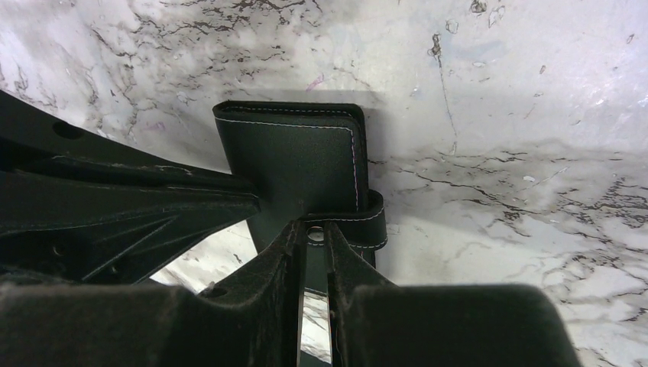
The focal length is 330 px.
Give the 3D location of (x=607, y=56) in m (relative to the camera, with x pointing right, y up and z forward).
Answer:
(0.080, 0.036, 0.093)

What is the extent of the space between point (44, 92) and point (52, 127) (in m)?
0.162

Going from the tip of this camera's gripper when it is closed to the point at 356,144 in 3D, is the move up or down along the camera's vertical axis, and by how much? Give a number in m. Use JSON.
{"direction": "up", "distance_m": 0.035}

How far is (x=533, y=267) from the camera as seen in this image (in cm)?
13.9

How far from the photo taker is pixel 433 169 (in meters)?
0.136

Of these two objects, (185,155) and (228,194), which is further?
(185,155)

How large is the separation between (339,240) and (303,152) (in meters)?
0.046

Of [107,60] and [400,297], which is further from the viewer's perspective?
[107,60]

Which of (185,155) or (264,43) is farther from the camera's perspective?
(185,155)

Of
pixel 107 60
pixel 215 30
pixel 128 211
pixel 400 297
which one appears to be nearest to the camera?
pixel 400 297

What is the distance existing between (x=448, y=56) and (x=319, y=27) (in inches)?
1.90

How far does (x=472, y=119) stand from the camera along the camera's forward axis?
4.64 inches

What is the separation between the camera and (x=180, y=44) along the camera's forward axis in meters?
0.159

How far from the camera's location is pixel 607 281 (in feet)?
0.421

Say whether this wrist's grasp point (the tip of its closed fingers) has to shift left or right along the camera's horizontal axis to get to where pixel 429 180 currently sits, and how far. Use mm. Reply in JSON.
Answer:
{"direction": "right", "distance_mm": 49}

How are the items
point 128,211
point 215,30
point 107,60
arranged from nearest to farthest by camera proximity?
point 128,211, point 215,30, point 107,60

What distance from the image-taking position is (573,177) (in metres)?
0.113

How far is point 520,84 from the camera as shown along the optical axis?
0.106 metres

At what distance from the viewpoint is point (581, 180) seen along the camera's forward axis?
113 mm

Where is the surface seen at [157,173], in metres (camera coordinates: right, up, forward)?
(-0.071, 0.005, 0.138)

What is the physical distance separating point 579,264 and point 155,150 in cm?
23.5

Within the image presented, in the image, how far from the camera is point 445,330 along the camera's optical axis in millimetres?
31

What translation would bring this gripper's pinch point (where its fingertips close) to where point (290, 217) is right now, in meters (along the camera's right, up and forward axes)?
(-0.013, 0.003, 0.020)

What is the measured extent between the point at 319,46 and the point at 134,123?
0.146 m

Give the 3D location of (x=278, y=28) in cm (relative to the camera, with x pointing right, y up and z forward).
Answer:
(-1.9, 6.3, 13.2)

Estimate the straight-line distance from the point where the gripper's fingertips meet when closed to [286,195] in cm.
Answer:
2.3
